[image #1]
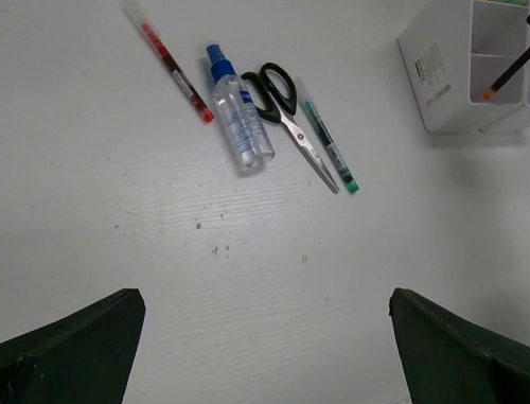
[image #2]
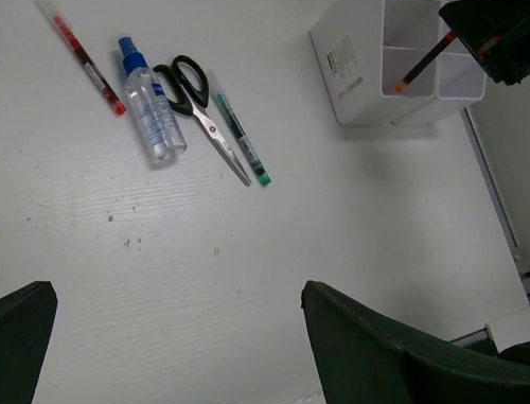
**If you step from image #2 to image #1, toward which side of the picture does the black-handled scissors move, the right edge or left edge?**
right edge

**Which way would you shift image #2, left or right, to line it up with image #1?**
right

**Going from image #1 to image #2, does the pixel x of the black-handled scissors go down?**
yes

